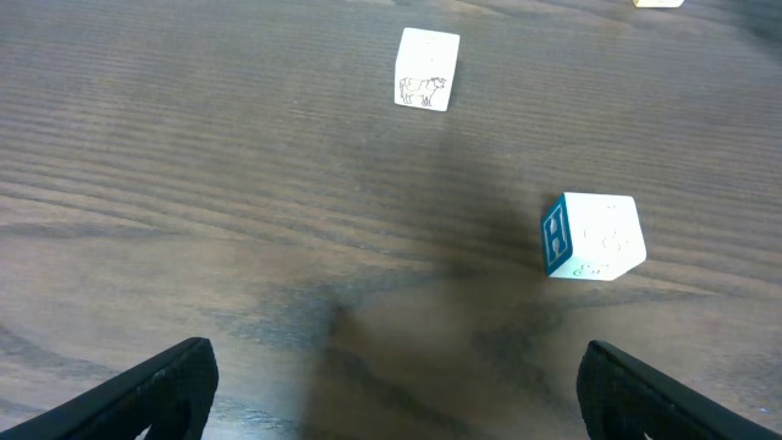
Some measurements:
Question: Counting sideways only, which of the cube at (590,225) or the cow drawing sits farther from the right side of the frame?
Answer: The cow drawing.

Question: From the camera's viewpoint, should the cow drawing be moved left or right to close the sideways gap to the cube at (590,225)?
Answer: Right.

Question: Scanning upward from the bottom edge of the image, which of the cow drawing or the cube at (590,225) do you hit first?
Answer: The cube.

Question: If a level laser beam moves upward across the image from its bottom, which of the cube at (590,225) or the cow drawing does it cross first?
Answer: The cube.

